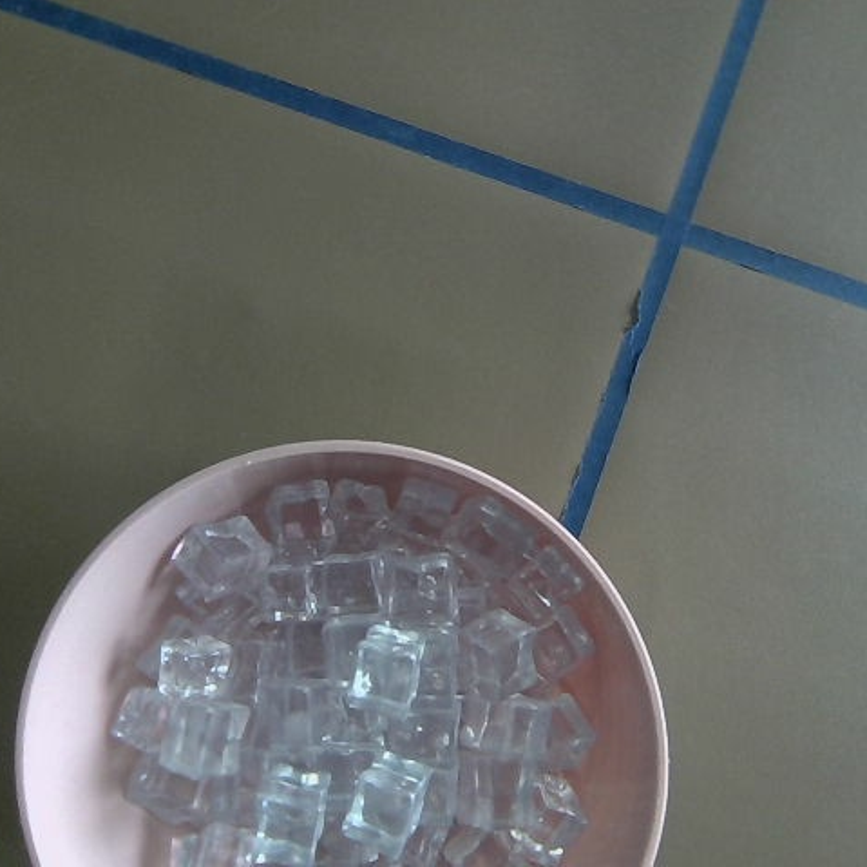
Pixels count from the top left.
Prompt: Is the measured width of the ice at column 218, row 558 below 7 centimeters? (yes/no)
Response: yes

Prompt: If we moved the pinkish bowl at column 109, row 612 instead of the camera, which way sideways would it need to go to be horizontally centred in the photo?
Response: right

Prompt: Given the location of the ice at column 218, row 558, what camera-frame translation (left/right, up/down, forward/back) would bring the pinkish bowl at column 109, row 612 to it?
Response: 3.1 centimeters to the right, then 1.6 centimeters up, then 1.6 centimeters forward

